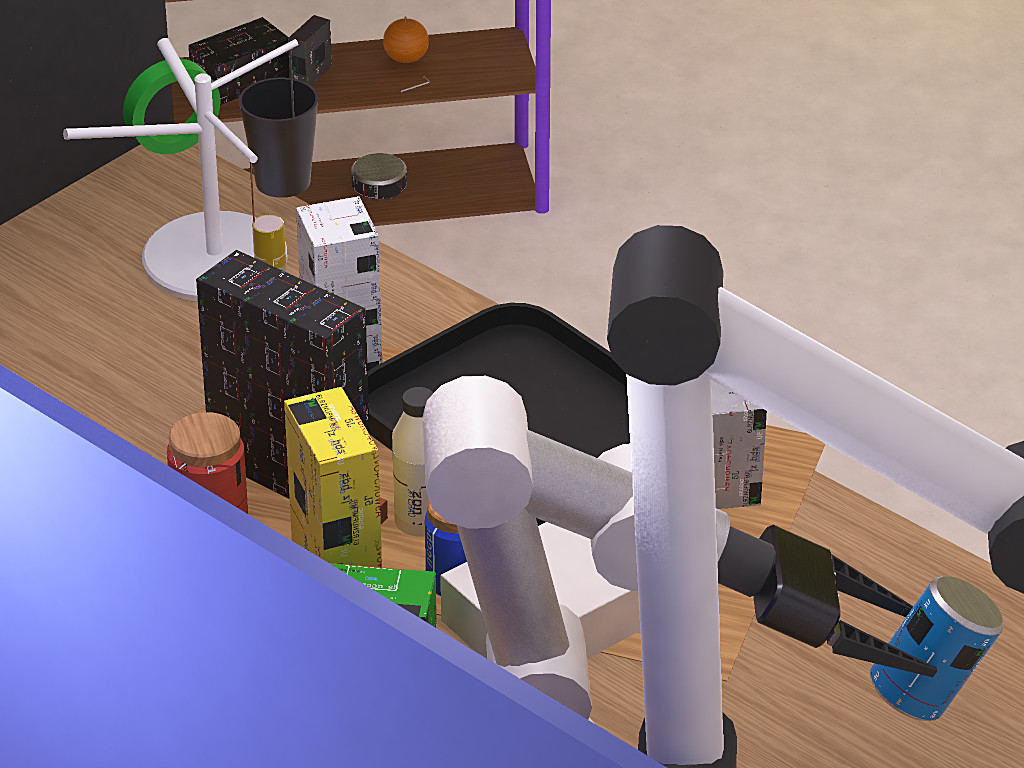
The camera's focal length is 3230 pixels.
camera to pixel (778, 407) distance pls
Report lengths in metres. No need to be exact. 2.4 m
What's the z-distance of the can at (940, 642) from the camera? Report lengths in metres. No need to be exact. 2.8 m
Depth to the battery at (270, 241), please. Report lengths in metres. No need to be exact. 3.3 m
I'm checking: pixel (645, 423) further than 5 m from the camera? no
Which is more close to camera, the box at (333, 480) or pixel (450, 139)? the box at (333, 480)
